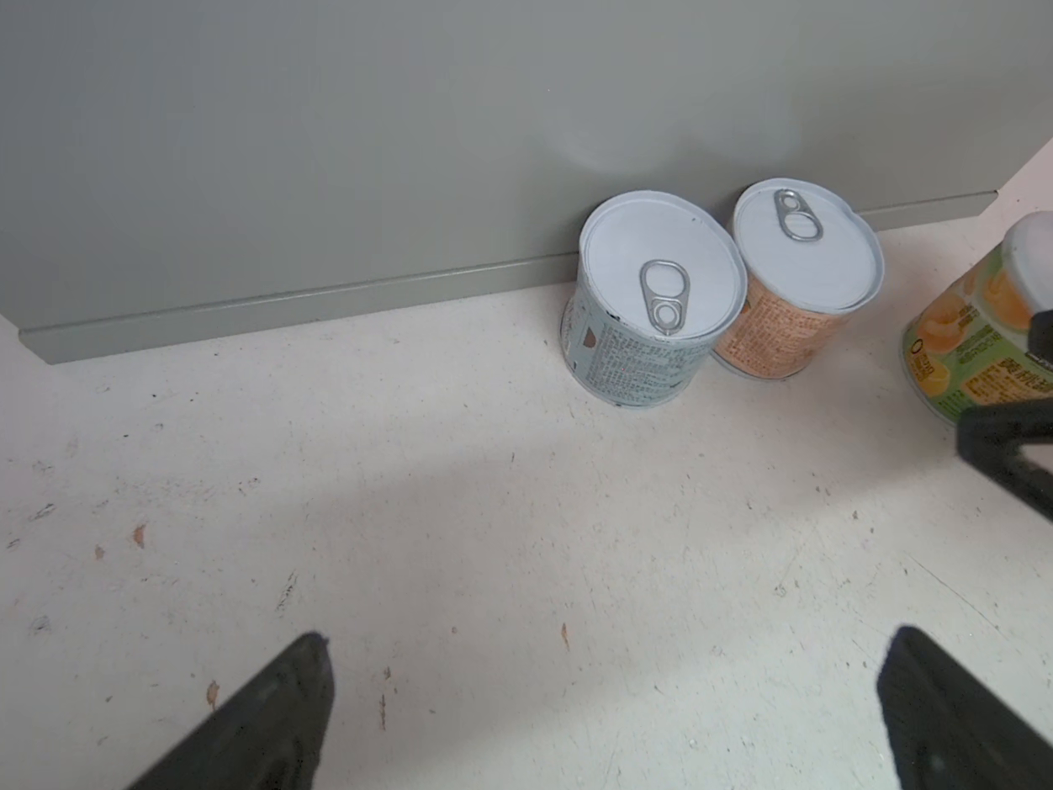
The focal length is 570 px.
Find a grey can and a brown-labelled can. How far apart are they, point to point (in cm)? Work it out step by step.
Grey can: pixel (661, 286), depth ≈ 23.8 cm
Brown-labelled can: pixel (812, 255), depth ≈ 26.4 cm
Offset in the image plane ≈ 7.5 cm
Depth offset = 26.4 - 23.8 = 2.6 cm
Total distance = √(offset in the image plane² + depth offset²) = √(7.5² + 2.6²) = 7.9 cm
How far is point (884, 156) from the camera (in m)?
0.307
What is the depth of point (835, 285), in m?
0.258
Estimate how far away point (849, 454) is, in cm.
28.7
